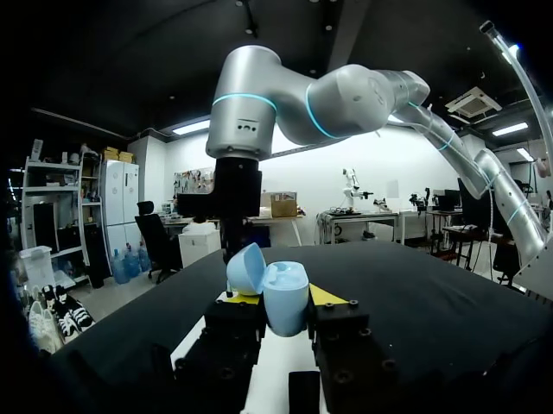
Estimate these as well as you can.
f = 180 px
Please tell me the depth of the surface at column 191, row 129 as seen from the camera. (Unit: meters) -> 2.806
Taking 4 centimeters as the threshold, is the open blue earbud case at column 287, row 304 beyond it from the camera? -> Yes.
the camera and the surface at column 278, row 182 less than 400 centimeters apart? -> Yes.
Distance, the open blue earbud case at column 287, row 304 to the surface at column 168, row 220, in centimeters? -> 349.3
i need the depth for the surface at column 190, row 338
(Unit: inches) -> 6.2
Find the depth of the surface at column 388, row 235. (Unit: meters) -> 2.542
